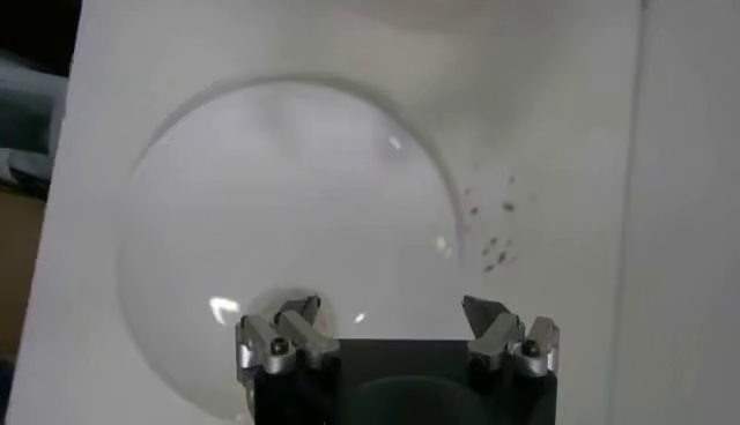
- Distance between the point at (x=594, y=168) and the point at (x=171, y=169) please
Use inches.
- approx 17.9in
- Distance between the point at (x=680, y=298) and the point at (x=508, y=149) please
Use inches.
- approx 8.9in
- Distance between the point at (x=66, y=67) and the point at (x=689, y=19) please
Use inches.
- approx 39.7in
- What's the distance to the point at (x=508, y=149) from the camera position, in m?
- About 0.421m.
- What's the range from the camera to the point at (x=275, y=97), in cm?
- That's 36.7cm.
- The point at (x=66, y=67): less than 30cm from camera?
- Nope
